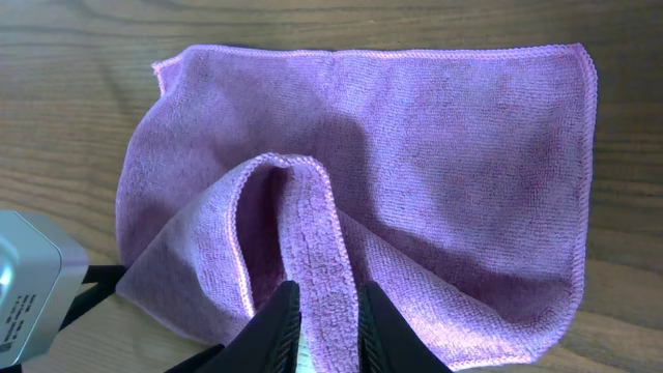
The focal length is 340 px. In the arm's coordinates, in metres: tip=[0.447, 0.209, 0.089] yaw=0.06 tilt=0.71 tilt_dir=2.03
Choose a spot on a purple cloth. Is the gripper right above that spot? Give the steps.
Purple cloth: at (425, 198)
Spot straight below the gripper: (384, 285)
Error right in the picture ≈ 0.024 m
Error up in the picture ≈ 0.048 m
Picture right, in the arm's axes = (cos(yaw), sin(yaw)) = (cos(0.06), sin(0.06)) = (0.998, 0.060)
Picture up, in the arm's axes = (-sin(yaw), cos(yaw)) = (-0.060, 0.998)
Move = error right × picture right + error up × picture up = 0.024 × (0.998, 0.060) + 0.048 × (-0.060, 0.998) = (0.021, 0.049) m
Goal = tip + move = (0.447, 0.209) + (0.021, 0.049) = (0.468, 0.258) m
Distance to move = √(0.021² + 0.049²) = 0.053 m
Lined up (within 0.02 m)? 0.053 ≥ 0.02, so no
